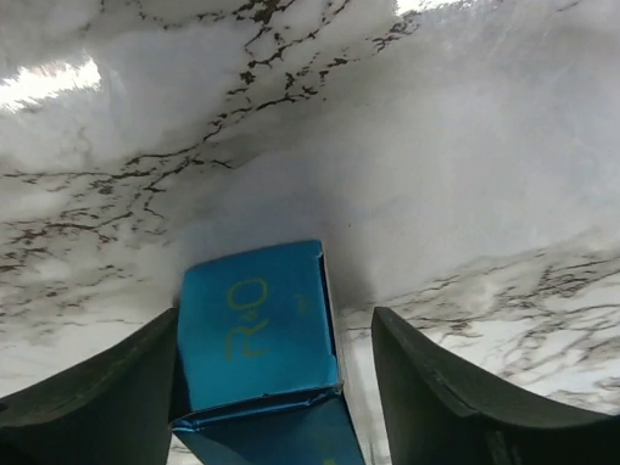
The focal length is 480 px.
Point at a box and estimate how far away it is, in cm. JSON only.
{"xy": [263, 418], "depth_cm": 11.0}
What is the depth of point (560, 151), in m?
0.118
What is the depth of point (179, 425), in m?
0.110
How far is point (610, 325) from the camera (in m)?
0.176
